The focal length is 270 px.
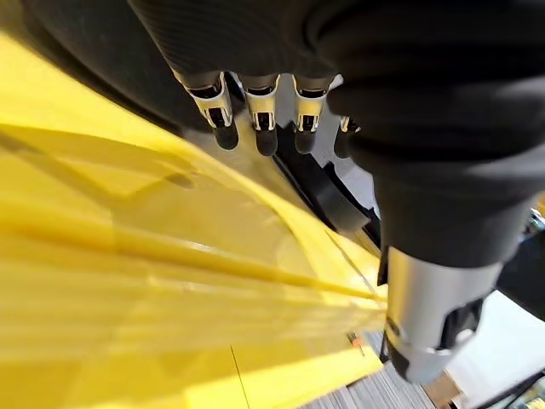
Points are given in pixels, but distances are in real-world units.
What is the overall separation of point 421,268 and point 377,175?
2.6cm

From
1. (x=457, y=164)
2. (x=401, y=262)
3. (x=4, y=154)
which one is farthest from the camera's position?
(x=4, y=154)

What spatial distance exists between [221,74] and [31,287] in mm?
113

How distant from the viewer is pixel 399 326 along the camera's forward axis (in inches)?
3.12

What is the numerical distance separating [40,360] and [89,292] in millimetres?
30

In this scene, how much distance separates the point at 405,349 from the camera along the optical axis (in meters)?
0.081

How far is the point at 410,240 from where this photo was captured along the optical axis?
0.209 ft

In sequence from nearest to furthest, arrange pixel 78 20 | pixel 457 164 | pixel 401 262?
pixel 457 164, pixel 401 262, pixel 78 20

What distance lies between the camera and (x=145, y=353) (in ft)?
0.424

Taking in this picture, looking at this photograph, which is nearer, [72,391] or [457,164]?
[457,164]

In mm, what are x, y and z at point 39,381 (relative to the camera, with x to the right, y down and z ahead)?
(-91, 61, 100)

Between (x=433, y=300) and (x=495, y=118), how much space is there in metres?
0.044

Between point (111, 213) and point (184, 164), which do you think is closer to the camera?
point (111, 213)

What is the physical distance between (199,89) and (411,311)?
0.118 meters

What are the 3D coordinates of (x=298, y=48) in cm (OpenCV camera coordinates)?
(0.5, -4.2, 6.5)

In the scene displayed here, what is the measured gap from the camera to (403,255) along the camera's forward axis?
0.222 feet

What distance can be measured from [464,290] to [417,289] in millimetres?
10

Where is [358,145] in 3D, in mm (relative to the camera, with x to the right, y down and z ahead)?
(19, -18, 63)

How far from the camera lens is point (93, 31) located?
15.0cm

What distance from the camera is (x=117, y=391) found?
0.388ft

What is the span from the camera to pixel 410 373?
0.280ft

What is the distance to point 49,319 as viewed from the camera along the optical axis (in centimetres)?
9.4
